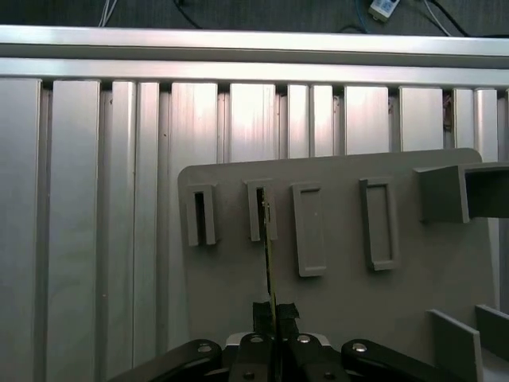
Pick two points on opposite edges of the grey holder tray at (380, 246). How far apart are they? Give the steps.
Actual size ≈ 20.6 cm
Edges: (184, 265), (491, 265)
Size in pixels = 491 - 184 = 307 px
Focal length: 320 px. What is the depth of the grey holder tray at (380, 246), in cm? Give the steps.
Depth = focal length * actual size / size in pixels = 320 * 20.6 / 307 = 21.5 cm
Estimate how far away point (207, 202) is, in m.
0.183
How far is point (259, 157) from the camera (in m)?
0.215
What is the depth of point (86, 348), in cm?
20.6
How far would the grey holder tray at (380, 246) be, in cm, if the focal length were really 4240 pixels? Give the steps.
Depth = focal length * actual size / size in pixels = 4240 * 20.6 / 307 = 284.5 cm
